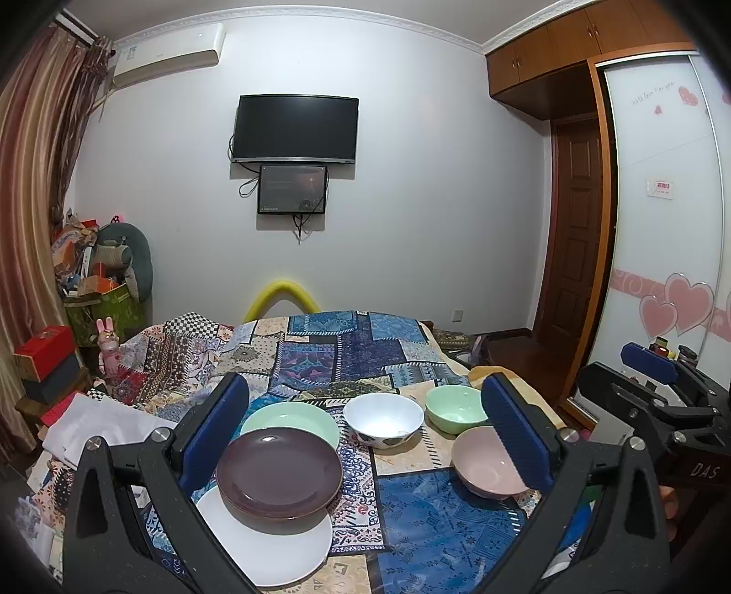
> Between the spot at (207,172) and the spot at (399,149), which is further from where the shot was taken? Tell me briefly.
The spot at (399,149), by depth.
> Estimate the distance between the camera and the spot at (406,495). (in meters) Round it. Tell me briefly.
That's 0.3 meters.
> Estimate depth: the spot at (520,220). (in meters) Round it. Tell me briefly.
About 2.0 meters.
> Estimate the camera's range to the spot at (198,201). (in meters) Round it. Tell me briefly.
Approximately 1.4 meters.
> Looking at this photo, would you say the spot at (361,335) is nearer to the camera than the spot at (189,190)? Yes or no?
yes
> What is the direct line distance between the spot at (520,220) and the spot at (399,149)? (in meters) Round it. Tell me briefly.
About 1.2 meters.
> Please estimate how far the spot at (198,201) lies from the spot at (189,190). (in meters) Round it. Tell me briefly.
They're about 0.1 meters apart.
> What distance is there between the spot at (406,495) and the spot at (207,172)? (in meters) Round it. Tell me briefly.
About 1.8 meters.
